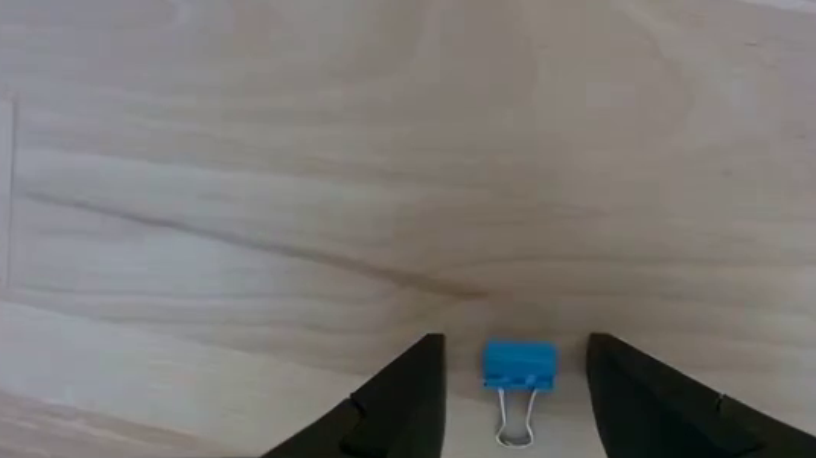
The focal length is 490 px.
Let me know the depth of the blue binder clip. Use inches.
3.8 inches
